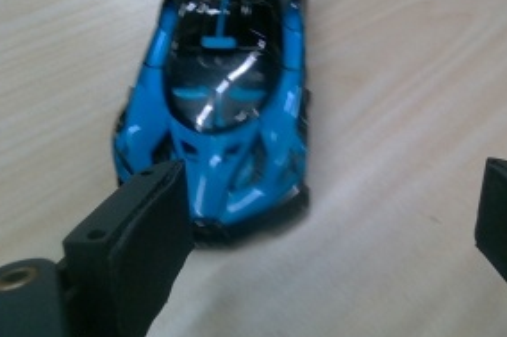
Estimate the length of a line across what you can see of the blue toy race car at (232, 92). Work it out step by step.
Physical span: about 6.5 cm
Endpoints: (131, 92), (306, 92)
Apparent span = 306 - 131 = 175 px
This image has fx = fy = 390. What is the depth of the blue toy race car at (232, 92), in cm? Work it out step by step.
Depth = focal length * physical span / apparent span = 390 * 6.5 / 175 = 14.5 cm
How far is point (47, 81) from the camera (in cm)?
17.1
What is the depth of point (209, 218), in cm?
12.8
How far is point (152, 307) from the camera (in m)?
0.07
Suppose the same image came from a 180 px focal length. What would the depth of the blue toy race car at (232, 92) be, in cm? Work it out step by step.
Depth = focal length * physical span / apparent span = 180 * 6.5 / 175 = 6.7 cm
